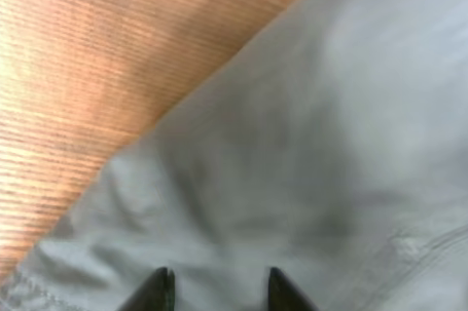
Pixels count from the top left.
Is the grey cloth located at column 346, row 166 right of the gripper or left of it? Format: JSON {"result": "right"}
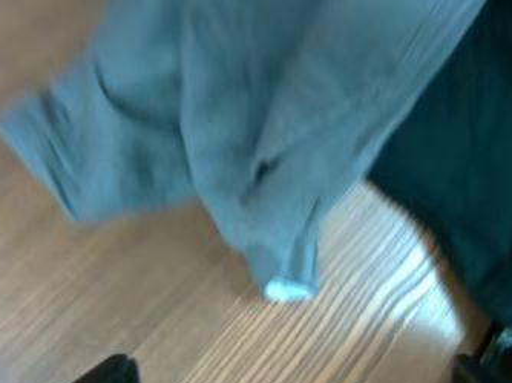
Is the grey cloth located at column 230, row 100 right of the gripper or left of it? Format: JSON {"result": "left"}
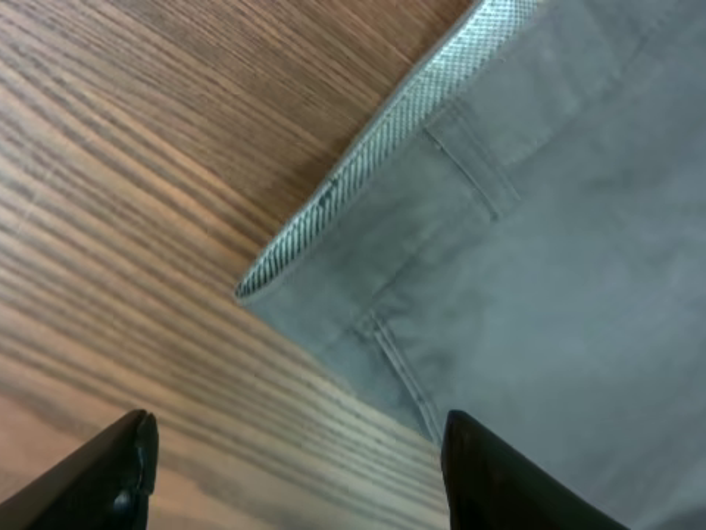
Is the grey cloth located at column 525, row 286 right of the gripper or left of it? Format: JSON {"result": "right"}
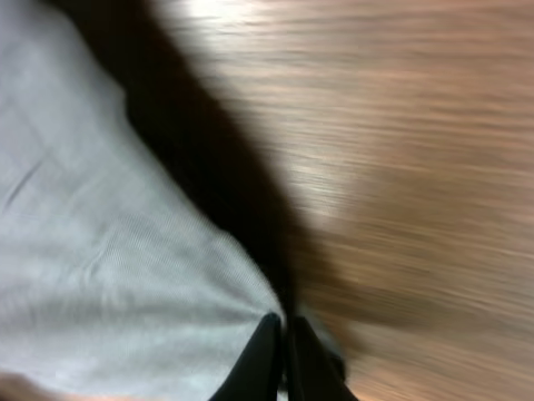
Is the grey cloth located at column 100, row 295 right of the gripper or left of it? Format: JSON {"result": "left"}
